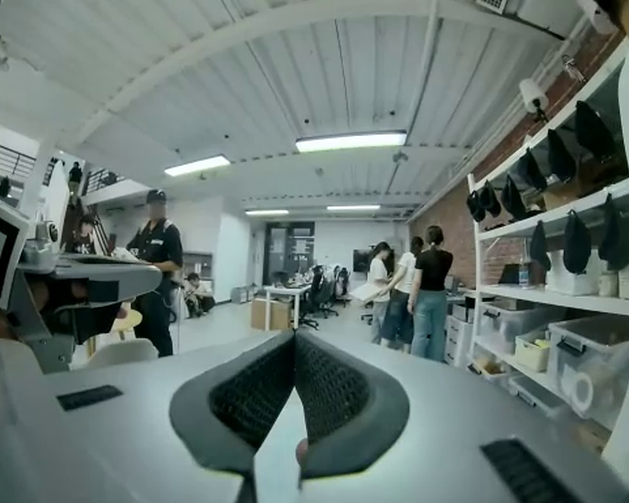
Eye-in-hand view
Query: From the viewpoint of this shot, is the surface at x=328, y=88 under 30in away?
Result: no
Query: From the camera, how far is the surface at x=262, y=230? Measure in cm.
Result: Estimated at 550.2cm.
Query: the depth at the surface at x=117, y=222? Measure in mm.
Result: Maybe 4600mm.
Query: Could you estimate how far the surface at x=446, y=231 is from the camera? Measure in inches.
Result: Approximately 128.4in.
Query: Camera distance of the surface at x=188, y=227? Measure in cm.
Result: 447.2cm from the camera.
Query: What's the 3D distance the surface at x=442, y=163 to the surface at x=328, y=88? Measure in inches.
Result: Just about 93.4in.
